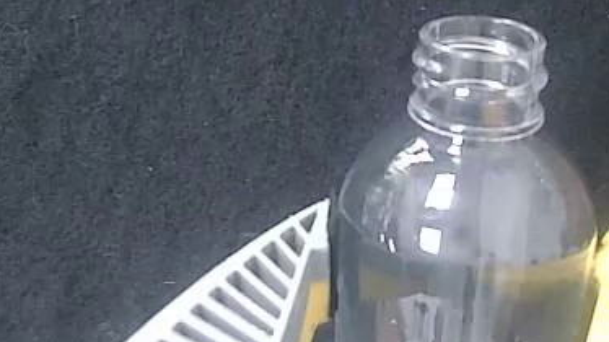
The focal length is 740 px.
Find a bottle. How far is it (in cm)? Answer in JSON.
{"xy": [463, 223], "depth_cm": 10.7}
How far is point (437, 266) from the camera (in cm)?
10.6
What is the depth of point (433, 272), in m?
0.106
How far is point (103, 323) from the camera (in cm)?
19.0
